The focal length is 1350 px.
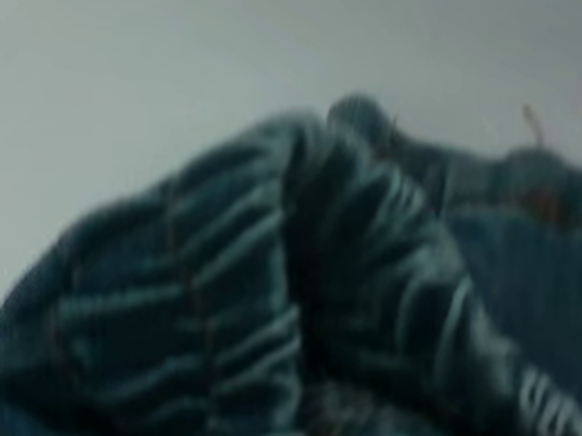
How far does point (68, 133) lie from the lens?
0.294 m

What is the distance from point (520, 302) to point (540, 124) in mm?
49

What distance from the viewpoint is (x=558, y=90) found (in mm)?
317

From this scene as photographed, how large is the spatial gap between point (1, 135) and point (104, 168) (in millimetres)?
24

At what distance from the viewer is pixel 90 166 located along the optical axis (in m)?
0.291

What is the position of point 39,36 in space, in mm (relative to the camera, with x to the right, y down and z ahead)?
(-58, -42, 307)

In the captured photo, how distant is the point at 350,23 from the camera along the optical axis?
320mm

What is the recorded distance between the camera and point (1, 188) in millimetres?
285

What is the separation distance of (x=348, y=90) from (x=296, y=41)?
0.018 metres

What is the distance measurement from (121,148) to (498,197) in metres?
0.082

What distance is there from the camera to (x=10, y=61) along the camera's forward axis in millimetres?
302

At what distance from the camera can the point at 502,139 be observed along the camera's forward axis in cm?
30.8

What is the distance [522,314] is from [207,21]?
99 millimetres

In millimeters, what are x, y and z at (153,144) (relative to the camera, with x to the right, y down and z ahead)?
(-30, -16, 296)

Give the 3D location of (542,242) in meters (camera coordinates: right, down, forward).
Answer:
(0.053, 0.005, 0.289)

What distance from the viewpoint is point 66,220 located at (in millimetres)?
283

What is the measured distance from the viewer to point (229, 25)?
315mm
